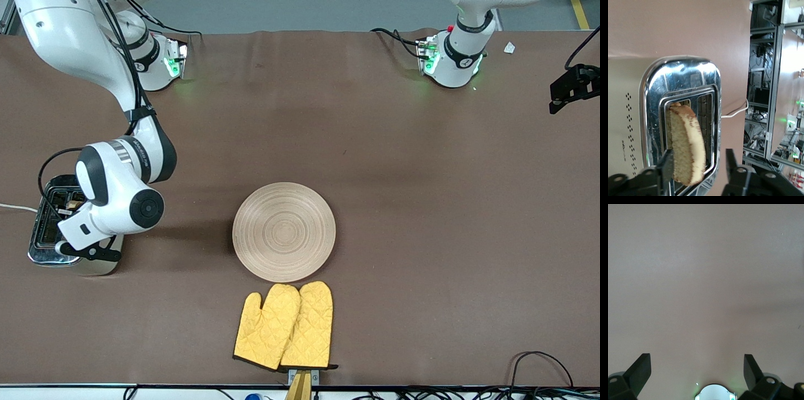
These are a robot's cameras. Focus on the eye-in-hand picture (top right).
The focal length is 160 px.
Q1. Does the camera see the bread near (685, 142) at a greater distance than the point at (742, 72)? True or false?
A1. False

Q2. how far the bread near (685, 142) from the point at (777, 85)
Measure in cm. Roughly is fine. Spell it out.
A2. One hundred thirty centimetres

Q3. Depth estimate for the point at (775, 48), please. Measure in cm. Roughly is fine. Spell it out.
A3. One hundred twenty-five centimetres

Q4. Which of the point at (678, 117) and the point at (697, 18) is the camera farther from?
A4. The point at (697, 18)

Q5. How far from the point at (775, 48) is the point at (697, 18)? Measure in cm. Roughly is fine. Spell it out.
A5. Ninety-nine centimetres

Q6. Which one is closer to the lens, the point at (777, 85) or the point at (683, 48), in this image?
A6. The point at (683, 48)

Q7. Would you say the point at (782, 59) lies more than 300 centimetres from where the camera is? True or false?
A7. False

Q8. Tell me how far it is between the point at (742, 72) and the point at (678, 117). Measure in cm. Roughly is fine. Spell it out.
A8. Sixty-one centimetres

